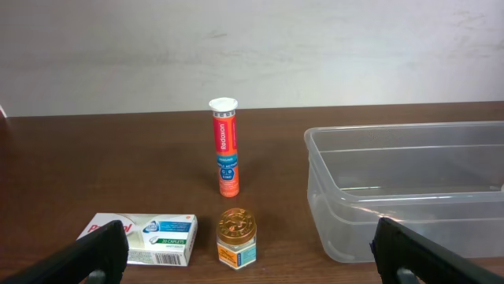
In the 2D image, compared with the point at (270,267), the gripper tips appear higher.
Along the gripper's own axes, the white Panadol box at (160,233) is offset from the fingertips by 9.6 cm to the left, 13.1 cm down and 12.6 cm forward.
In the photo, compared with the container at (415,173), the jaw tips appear lower.
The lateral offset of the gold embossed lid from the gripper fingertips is 1.4 cm to the left.
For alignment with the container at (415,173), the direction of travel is right.
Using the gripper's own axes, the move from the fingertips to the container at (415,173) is 22.7 cm to the right, 12.3 cm down and 22.8 cm forward.
